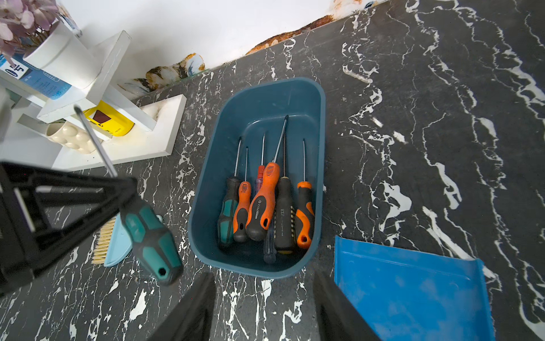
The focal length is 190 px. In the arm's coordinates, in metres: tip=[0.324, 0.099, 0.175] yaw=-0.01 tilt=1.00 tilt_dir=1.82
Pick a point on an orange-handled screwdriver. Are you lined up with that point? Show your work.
Orange-handled screwdriver: at (245, 189)
Where the gripper would land if lowered vertically: (314, 281)
Error right in the image ≈ -0.084 m
Error up in the image ≈ 0.111 m
Image right, in the arm's axes = (cos(yaw), sin(yaw)) = (cos(-0.01), sin(-0.01)) = (1.000, -0.010)
Image up, in the arm's axes = (-sin(yaw), cos(yaw)) = (0.010, 1.000)
Move = error right × image right + error up × image up = -0.084 × (1.000, -0.010) + 0.111 × (0.010, 1.000) = (-0.083, 0.112) m
New position = tip + move = (0.324, 0.099) + (-0.083, 0.112) = (0.241, 0.211) m
Distance to move = √((-0.083)² + 0.112²) = 0.139 m
Lined up (within 0.02 m)? 0.139 ≥ 0.02, so no
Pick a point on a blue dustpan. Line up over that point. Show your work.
Blue dustpan: at (419, 296)
Where the gripper would land if lowered vertically: (314, 281)
Error right in the image ≈ 0.101 m
Error up in the image ≈ -0.010 m
Image right, in the arm's axes = (cos(yaw), sin(yaw)) = (cos(-0.01), sin(-0.01)) = (1.000, -0.010)
Image up, in the arm's axes = (-sin(yaw), cos(yaw)) = (0.010, 1.000)
Move = error right × image right + error up × image up = 0.101 × (1.000, -0.010) + (-0.010) × (0.010, 1.000) = (0.101, -0.011) m
New position = tip + move = (0.324, 0.099) + (0.101, -0.011) = (0.425, 0.088) m
Distance to move = √(0.101² + (-0.011)²) = 0.102 m
Lined up to begin with (within 0.02 m)? 0.102 ≥ 0.02, so no
